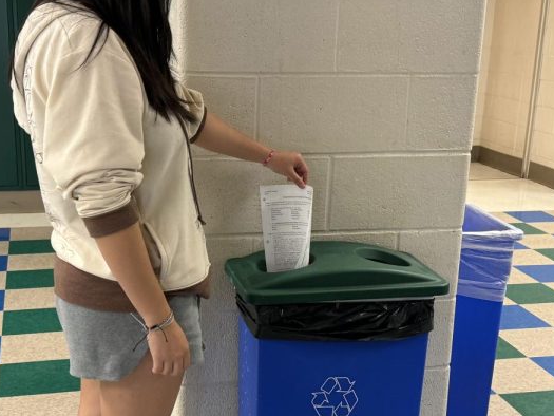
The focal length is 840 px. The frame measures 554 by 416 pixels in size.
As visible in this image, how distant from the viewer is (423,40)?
2231 millimetres

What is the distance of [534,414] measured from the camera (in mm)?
3008

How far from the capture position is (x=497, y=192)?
684 cm

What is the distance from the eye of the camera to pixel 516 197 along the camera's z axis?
6629 millimetres

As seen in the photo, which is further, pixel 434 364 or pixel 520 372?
pixel 520 372

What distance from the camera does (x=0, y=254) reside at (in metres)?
4.74

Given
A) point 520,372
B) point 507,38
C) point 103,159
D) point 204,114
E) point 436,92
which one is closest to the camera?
point 103,159

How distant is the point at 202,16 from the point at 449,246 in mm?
936

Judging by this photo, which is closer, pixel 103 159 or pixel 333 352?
pixel 103 159

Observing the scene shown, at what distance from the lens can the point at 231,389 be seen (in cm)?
226

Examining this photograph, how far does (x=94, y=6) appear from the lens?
1446 millimetres

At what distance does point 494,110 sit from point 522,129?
56cm

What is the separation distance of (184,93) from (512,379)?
2.09 m

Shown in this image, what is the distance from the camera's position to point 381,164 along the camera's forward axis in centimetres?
227

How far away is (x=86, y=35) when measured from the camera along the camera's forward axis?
1394 millimetres

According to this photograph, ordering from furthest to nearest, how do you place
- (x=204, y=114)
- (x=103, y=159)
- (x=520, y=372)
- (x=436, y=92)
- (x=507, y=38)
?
(x=507, y=38)
(x=520, y=372)
(x=436, y=92)
(x=204, y=114)
(x=103, y=159)

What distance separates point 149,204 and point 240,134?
48cm

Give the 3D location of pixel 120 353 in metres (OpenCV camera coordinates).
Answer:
(-0.29, 0.27, 1.53)

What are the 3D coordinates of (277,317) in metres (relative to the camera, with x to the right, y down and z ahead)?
(0.00, 0.25, 1.92)

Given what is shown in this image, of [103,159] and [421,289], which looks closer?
[103,159]

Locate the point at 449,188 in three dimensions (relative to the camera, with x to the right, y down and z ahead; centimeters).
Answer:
(47, -5, 234)

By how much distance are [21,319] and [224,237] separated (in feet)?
6.30

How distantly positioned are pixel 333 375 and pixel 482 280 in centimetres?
72
